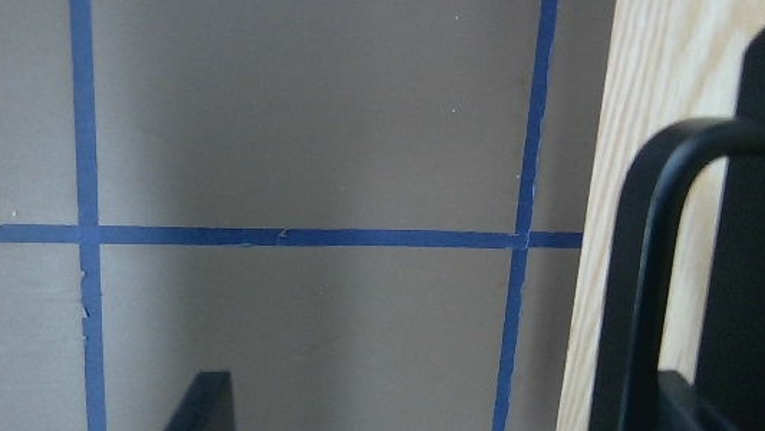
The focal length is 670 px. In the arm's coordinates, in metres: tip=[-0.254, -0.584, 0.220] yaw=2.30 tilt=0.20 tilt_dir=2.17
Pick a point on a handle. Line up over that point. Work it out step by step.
Handle: at (627, 358)
Going straight down, the gripper lands at: (334, 205)
Gap right in the image: about 0.032 m
Gap up in the image: about 0.018 m, ignoring height (the point only appears below the landing spot because of the viewpoint)
Image right, in the arm's axes = (cos(yaw), sin(yaw)) = (cos(2.30), sin(2.30)) = (-0.666, 0.746)
Image up, in the arm's axes = (-sin(yaw), cos(yaw)) = (-0.746, -0.666)
Move = gap right * image right + gap up * image up = 0.032 * (-0.666, 0.746) + 0.018 * (-0.746, -0.666) = (-0.035, 0.012) m
Goal = tip + move = (-0.254, -0.584) + (-0.035, 0.012) = (-0.289, -0.572) m
Length of the move = sqrt((-0.035)^2 + 0.012^2) = 0.037 m
Lined up to begin with (within 0.02 m)? 0.037 >= 0.02, so no
